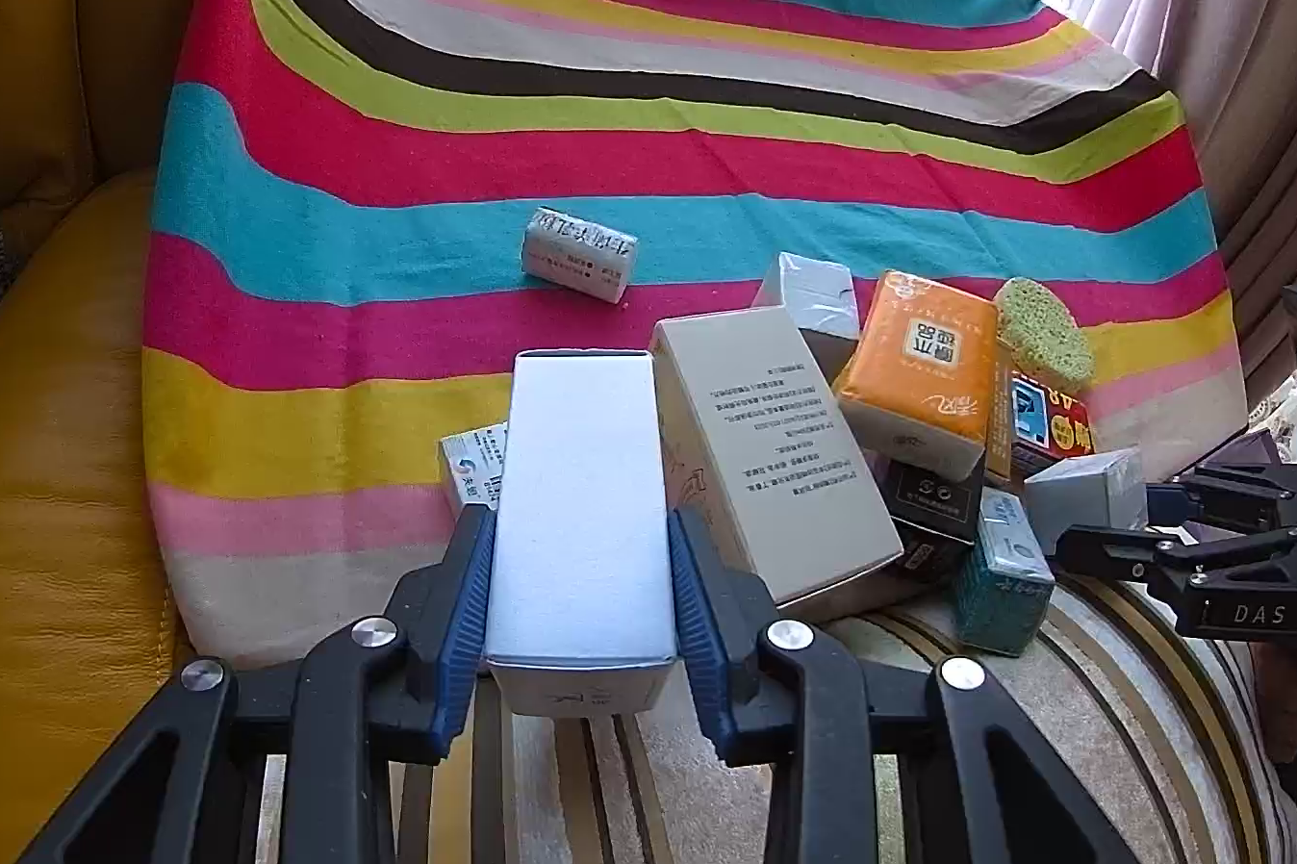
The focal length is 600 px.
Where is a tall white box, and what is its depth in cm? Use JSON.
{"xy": [579, 614], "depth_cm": 9.9}
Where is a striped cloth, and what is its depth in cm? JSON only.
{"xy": [424, 49], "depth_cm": 34.0}
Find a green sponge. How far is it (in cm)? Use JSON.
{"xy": [1050, 348], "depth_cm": 25.0}
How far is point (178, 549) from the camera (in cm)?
15.9
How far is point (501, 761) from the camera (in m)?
0.123
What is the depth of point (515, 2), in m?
0.404
